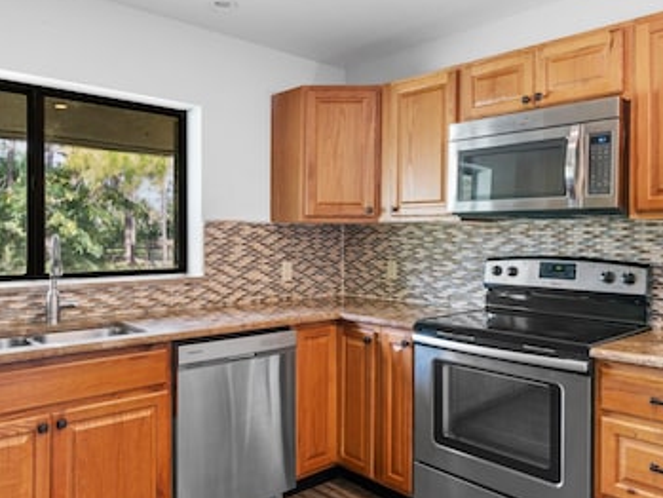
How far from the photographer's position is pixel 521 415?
7.76ft

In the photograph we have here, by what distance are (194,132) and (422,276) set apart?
5.33 feet

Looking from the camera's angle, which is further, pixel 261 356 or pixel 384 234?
pixel 384 234

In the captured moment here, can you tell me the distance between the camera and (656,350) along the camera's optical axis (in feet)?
6.90

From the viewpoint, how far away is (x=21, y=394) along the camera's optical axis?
213 cm

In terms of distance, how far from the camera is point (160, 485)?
2.53 m

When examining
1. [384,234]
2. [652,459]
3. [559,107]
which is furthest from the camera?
[384,234]

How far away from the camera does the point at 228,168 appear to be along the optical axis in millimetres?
3392

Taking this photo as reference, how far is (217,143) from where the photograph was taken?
334 centimetres

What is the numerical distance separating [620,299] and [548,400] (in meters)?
0.66

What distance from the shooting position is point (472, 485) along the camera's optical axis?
254 centimetres

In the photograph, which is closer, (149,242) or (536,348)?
(536,348)

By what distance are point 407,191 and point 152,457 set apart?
1829mm

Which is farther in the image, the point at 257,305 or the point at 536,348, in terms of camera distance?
the point at 257,305

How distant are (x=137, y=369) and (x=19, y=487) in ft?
1.90

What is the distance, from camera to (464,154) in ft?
9.04

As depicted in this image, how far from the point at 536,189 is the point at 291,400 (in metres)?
1.60

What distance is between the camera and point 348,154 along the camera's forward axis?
3322 millimetres

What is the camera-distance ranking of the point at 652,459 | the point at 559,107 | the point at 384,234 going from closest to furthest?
the point at 652,459 → the point at 559,107 → the point at 384,234

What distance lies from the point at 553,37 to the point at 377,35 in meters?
1.02

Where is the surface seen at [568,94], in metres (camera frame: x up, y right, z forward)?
(0.69, 1.05, 2.47)

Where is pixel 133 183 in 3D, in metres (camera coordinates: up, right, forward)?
(0.38, -1.12, 3.18)

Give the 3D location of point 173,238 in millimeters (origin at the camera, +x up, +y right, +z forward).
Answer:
(67, -926, 3323)
